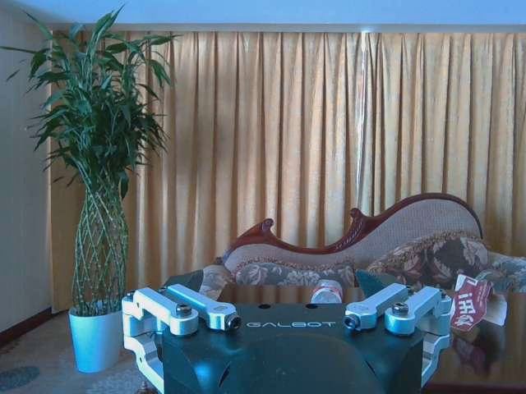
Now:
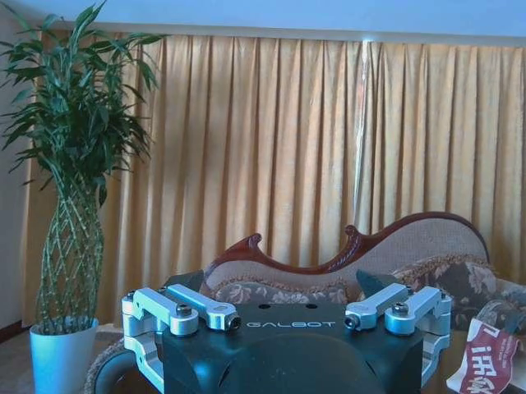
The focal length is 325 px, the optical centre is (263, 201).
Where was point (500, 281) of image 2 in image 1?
[491, 254]
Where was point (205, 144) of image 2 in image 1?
[215, 136]
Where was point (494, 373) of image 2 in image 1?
[474, 311]
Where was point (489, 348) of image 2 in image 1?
[470, 294]
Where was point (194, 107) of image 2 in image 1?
[202, 102]
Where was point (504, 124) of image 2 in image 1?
[496, 107]
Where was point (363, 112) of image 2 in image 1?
[363, 100]
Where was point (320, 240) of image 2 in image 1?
[326, 222]
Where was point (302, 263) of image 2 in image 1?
[309, 245]
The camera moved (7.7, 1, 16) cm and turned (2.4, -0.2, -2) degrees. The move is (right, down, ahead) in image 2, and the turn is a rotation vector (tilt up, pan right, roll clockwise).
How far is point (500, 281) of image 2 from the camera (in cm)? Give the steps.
In image 1: (491, 254)
Lens distortion: small
With the camera's turn undone = (491, 254) rotated by (-2.4, 0.2, 2) degrees = (492, 276)
Shift in x = 492 - 500 = -8 px, too small to triangulate
Depth: about 163.7 cm
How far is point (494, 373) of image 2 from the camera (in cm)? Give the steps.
In image 1: (474, 311)
Lens distortion: small
With the camera's turn undone = (474, 311) rotated by (-2.4, 0.2, 2) degrees = (475, 334)
Shift in y = 334 - 373 = -39 px
Pixels from centre = 334 - 201 = 133 px
Depth = (focal length * move down - pixels from centre * move ahead) / shift = (325 * 1 - 133 * 16) / (-39) = (325 - 2128) / (-39) = -1803 / (-39) = 46.2 cm
